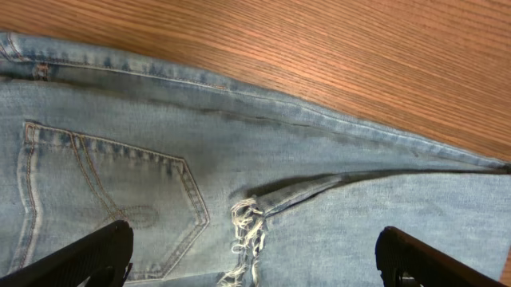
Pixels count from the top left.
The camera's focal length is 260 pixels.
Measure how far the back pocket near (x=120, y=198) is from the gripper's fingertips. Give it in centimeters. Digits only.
18.9
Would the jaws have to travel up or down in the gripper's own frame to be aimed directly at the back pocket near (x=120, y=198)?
down
